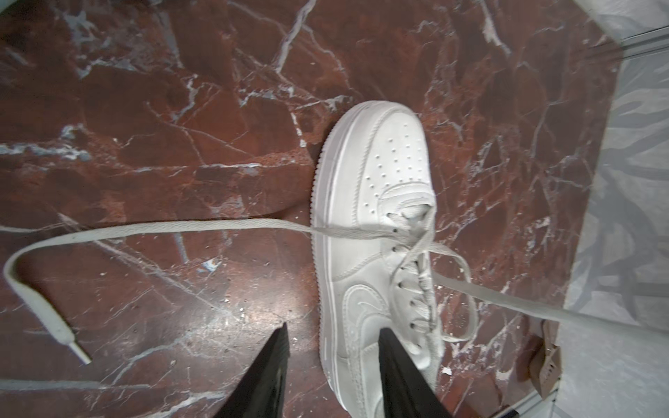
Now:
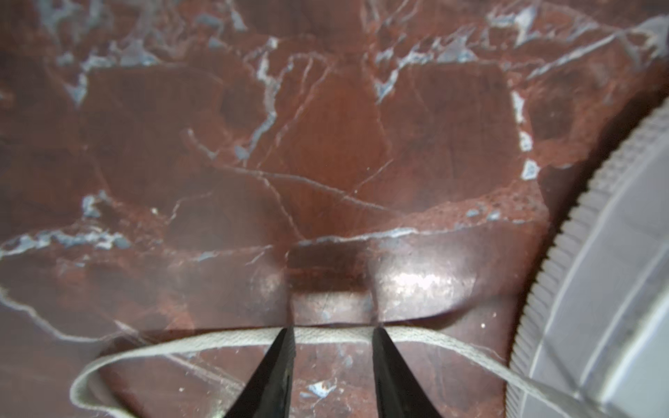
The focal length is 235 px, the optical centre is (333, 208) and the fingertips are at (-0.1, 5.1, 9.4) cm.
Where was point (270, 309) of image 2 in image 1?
[181, 206]
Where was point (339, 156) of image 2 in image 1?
[224, 126]
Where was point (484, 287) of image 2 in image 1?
[294, 196]
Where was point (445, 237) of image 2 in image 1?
[273, 169]
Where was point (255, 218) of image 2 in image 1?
[178, 150]
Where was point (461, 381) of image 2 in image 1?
[293, 255]
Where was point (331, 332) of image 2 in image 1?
[218, 222]
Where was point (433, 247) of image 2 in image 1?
[268, 173]
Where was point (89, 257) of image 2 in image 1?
[54, 164]
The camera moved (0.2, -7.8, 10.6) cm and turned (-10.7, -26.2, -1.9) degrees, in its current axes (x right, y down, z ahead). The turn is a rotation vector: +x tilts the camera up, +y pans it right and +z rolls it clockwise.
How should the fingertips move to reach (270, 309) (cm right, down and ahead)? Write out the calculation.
Same point in image 1: (181, 206)
Lens distortion: small
Corrected for the turn = (181, 206) rotated by (10.7, 26.2, 1.9) degrees = (305, 162)
Parallax in y = 162 - 309 = -147 px
Pixels from centre = 162 - 208 = -46 px
Depth = (focal length × move down - pixels from centre × move ahead) / parallax = (235 × (-7.8) - (-46) × 10.6) / (-147) = (-1833 - (-487.6)) / (-147) = -1345.4 / (-147) = 9.2 cm
Right of the camera ≈ -2.4 cm
Down from the camera ≈ 3.7 cm
Offset = (right, down, depth) - fingertips = (-2.4, 3.7, 9.2) - (-0.1, 5.1, 9.4) = (-2.3, -1.4, -0.2) cm
Is that point where the fingertips would close? maybe
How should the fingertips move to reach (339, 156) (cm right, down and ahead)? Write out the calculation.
Same point in image 1: (224, 126)
Lens distortion: small, but non-square pixels can throw off triangulation
Estimated depth ≈ 7.6 cm
Right of the camera = (x - centre x) × depth / focal length = (339 - 333) × 7.6 / 235 = 0.2 cm
Down from the camera = (y - centre y) × depth / focal length = (156 - 208) × 7.6 / 235 = -1.7 cm
Offset = (right, down, depth) - fingertips = (0.2, -1.7, 7.6) - (-0.1, 5.1, 9.4) = (0.3, -6.8, -1.8) cm
Is that point where the fingertips would close? no
